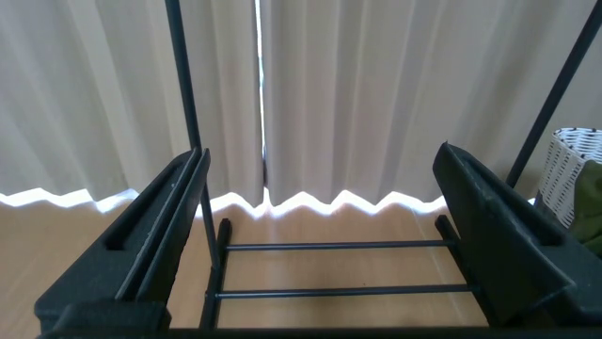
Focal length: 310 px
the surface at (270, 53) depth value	0.788m.
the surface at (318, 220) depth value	1.075m.
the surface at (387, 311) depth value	0.807m.
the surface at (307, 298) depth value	0.836m.
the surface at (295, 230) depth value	1.036m.
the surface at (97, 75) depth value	0.881m.
